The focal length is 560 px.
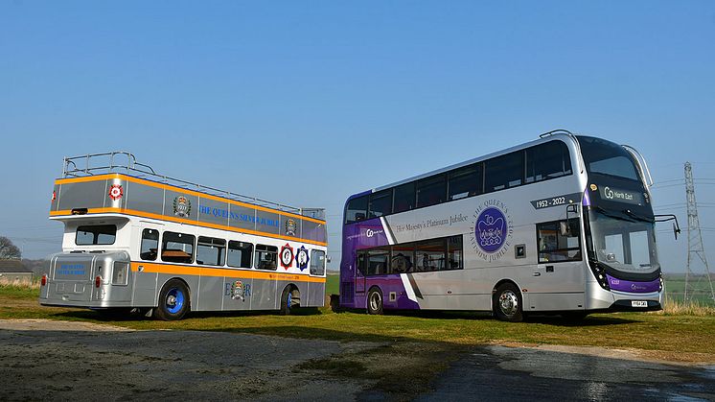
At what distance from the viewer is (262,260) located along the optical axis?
57.4 feet

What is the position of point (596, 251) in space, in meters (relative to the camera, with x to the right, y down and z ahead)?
(5.18, 1.10, 12.08)

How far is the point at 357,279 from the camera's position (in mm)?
20359

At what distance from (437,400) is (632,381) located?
7.63ft

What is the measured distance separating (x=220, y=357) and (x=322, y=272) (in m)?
13.6

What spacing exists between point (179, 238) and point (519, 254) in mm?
8703

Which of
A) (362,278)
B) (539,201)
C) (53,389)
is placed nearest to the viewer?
(53,389)

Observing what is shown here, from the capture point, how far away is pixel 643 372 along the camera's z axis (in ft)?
20.3

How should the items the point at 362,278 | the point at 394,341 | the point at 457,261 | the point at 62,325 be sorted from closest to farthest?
the point at 394,341 → the point at 62,325 → the point at 457,261 → the point at 362,278

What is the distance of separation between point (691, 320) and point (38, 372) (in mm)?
15319

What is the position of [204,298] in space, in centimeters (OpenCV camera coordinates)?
(-417, 267, 1522)

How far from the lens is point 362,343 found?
8.64m

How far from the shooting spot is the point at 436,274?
16.7 metres

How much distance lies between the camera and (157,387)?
488cm

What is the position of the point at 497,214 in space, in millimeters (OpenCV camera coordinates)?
(3680, 352, 14609)

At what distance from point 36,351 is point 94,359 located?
1026 millimetres

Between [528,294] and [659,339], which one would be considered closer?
[659,339]

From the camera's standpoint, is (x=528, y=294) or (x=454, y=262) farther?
(x=454, y=262)

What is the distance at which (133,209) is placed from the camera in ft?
43.5

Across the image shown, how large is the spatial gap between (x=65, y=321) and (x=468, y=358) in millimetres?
9393

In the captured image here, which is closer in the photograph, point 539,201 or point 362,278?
point 539,201

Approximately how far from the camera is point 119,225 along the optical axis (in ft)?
43.3

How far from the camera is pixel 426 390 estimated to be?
507 cm
